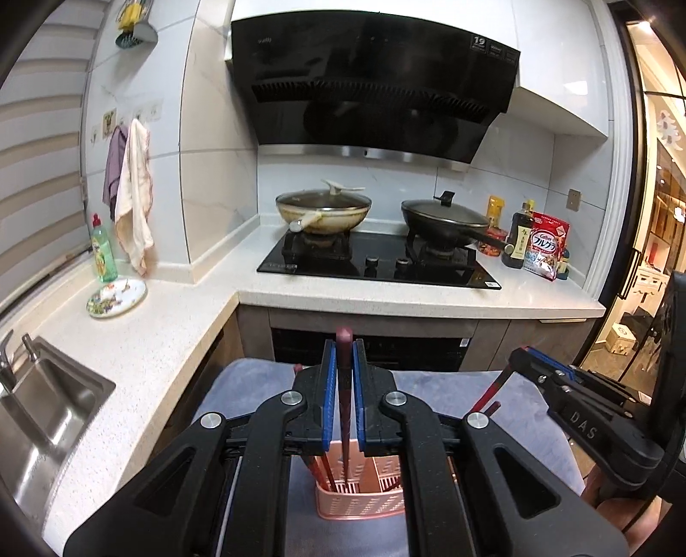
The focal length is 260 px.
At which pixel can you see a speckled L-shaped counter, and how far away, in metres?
[163,343], 0.432 metres

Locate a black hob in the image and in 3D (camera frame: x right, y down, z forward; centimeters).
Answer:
(377, 262), at (10.1, -4.8, 77.9)

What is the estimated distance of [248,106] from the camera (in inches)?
31.08

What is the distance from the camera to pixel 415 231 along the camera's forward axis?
33.66 inches

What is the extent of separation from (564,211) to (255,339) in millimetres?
1431

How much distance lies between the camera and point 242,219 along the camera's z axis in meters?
0.975

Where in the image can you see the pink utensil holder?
[360,501]

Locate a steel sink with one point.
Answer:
[47,411]

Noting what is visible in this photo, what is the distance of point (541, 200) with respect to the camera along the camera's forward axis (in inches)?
41.56

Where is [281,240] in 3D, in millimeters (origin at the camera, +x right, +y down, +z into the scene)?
(-231, -140, 960)

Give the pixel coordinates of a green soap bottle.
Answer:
(102, 253)

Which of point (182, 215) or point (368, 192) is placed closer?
point (182, 215)

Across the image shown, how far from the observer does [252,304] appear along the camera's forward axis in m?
0.663

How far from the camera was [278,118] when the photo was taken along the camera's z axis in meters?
0.843

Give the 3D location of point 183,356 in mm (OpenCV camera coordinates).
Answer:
(-300, 147, 413)

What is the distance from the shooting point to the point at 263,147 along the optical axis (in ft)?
3.181

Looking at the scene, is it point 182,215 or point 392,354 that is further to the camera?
point 392,354

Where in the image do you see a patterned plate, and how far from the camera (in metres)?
[117, 297], 0.526 metres

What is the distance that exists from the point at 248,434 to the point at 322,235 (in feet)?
2.834

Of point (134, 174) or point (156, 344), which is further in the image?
point (134, 174)

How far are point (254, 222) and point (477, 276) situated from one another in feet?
3.004

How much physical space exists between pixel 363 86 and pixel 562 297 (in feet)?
3.290

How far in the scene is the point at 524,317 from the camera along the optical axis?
660mm
